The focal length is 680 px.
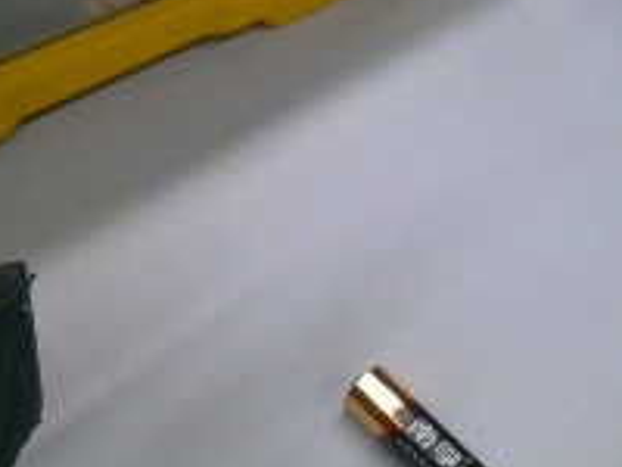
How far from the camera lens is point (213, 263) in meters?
0.203

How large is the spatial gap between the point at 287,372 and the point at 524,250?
8.8 centimetres

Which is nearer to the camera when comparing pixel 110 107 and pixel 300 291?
pixel 300 291

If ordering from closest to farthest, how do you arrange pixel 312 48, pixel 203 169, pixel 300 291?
pixel 300 291
pixel 203 169
pixel 312 48

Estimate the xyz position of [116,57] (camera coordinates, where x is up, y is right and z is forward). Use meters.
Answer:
(0.061, -0.068, 0.233)

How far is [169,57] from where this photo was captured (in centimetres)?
25.9

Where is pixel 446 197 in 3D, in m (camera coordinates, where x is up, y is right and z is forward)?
(0.012, 0.045, 0.230)

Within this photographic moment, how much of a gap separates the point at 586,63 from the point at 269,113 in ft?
0.446

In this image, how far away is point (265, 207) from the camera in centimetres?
21.9

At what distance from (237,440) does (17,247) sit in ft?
0.293

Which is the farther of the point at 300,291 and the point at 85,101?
the point at 85,101

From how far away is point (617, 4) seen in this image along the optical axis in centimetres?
31.4

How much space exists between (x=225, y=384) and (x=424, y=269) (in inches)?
2.82

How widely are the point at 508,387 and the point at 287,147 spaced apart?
107mm

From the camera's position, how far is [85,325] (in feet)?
0.609

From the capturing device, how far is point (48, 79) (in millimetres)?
218

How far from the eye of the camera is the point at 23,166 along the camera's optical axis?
8.60 inches

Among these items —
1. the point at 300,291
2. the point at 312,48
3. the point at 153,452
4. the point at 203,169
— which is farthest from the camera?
the point at 312,48

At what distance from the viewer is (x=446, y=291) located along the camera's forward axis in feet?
0.677

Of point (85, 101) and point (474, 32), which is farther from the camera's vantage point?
point (474, 32)

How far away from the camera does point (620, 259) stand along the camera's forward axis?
22.1cm

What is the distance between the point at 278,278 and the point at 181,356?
3.8 centimetres

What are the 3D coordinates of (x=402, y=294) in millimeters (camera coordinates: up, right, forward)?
(-18, 27, 204)
